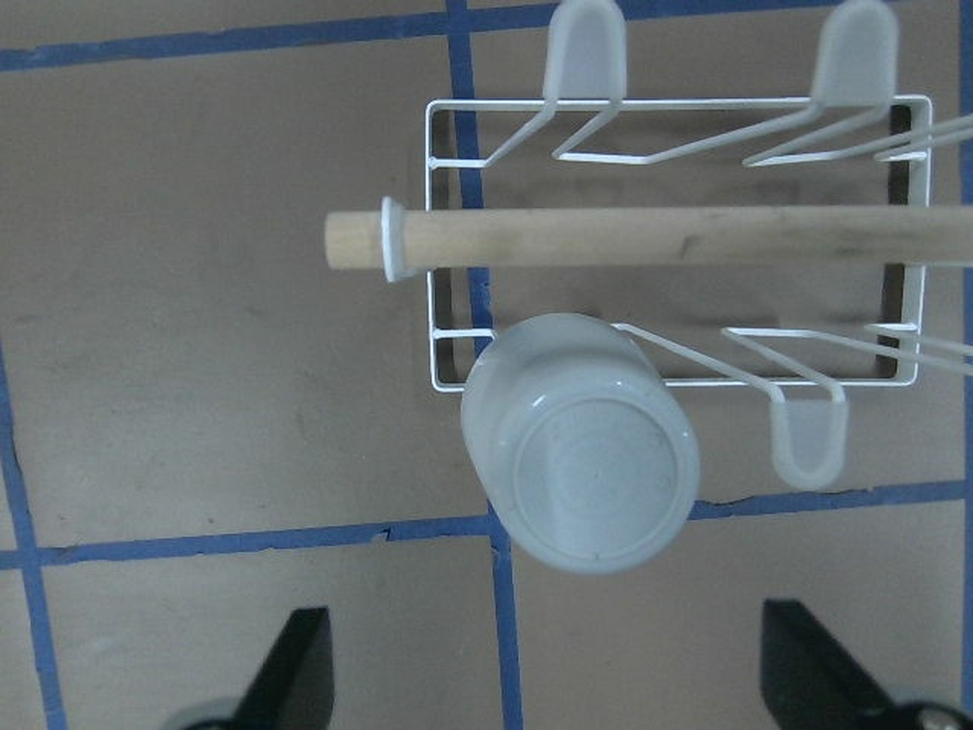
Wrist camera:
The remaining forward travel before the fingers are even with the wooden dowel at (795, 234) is 1.2cm.
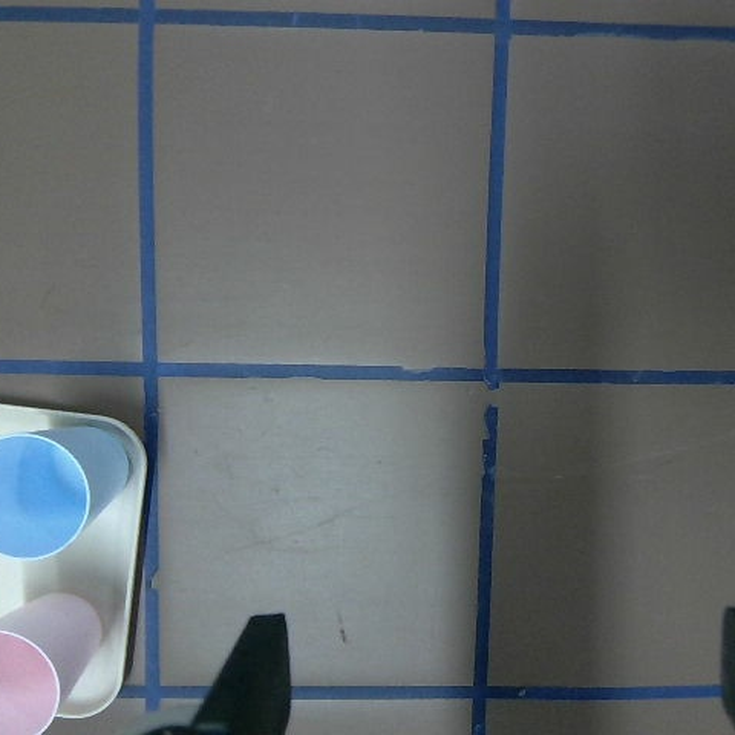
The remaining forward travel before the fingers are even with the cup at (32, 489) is 30.2cm.
